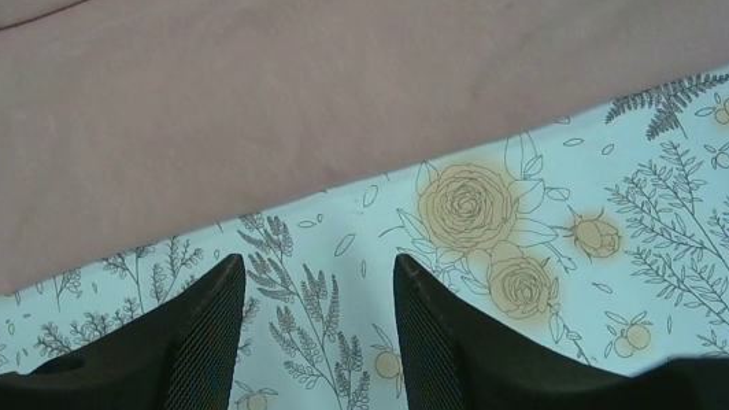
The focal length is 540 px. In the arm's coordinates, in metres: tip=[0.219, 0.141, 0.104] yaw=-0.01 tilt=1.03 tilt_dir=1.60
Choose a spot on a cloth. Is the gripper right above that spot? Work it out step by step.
Cloth: at (372, 33)
Going straight down, the gripper lands at: (336, 273)
Offset right in the picture ≈ 0.018 m
Offset up in the picture ≈ 0.109 m
Picture right, in the arm's axes = (cos(yaw), sin(yaw)) = (cos(-0.01), sin(-0.01)) = (1.000, -0.010)
Picture up, in the arm's axes = (-sin(yaw), cos(yaw)) = (0.010, 1.000)
Move = offset right × picture right + offset up × picture up = 0.018 × (1.000, -0.010) + 0.109 × (0.010, 1.000) = (0.019, 0.109) m
Target = tip + move = (0.219, 0.141) + (0.019, 0.109) = (0.238, 0.250) m
Distance to move = √(0.019² + 0.109²) = 0.111 m
Lined up (within 0.02 m)? 0.111 ≥ 0.02, so no
